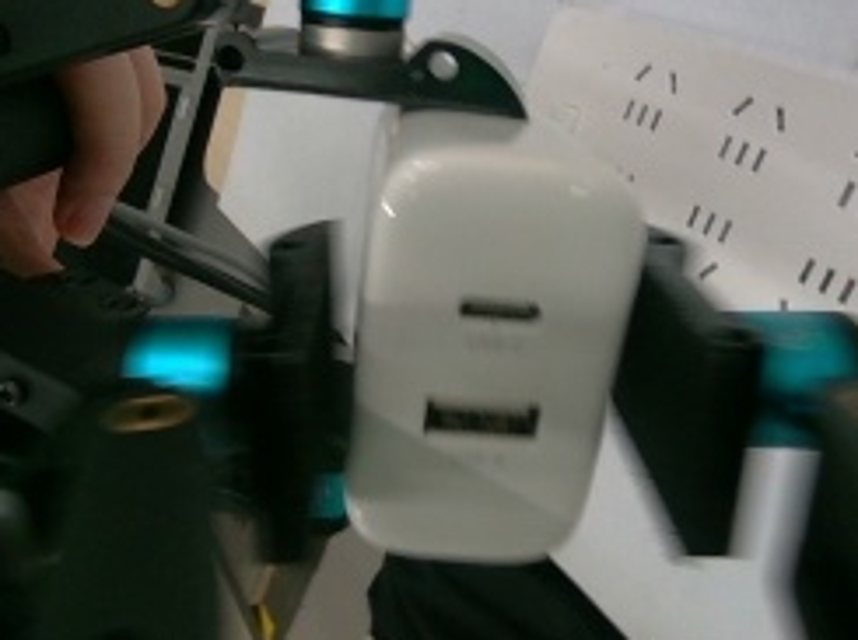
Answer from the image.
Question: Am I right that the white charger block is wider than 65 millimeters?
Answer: No.

